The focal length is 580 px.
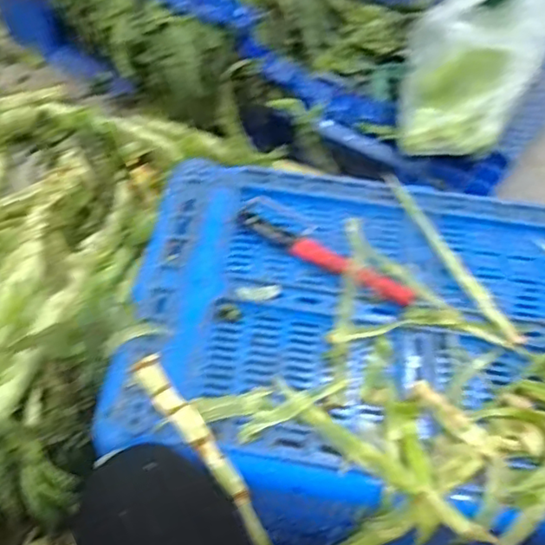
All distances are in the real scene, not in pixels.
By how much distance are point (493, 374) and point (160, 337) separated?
0.331m

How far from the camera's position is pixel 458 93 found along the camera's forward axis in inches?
43.68

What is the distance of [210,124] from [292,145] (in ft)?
0.527

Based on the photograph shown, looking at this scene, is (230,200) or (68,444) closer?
(68,444)

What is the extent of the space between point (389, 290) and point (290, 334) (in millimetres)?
117

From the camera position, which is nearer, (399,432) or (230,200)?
(399,432)

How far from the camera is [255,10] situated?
1180mm

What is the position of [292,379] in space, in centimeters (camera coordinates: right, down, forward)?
(1.7, 10.8, 56.2)

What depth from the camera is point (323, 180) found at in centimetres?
73.1

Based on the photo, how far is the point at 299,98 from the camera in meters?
1.163

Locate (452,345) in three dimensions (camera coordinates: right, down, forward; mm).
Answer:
(178, 80, 600)

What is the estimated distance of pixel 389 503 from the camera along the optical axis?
497 mm

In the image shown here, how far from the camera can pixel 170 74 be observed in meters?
1.135

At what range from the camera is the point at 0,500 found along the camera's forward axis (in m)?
0.565

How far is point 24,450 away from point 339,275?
0.389 m

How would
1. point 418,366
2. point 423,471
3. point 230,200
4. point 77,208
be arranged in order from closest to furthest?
1. point 423,471
2. point 418,366
3. point 230,200
4. point 77,208

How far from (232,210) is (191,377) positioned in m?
0.219

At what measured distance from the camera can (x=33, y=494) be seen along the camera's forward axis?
57.9 cm

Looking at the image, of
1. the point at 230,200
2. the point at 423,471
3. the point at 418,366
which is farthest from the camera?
the point at 230,200

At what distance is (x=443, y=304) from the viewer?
0.625 meters

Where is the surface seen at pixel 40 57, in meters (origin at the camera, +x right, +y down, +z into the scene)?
(-0.566, -0.498, 1.456)

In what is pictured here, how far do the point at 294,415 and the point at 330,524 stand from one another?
0.383 feet

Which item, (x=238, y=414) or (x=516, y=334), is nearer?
(x=238, y=414)
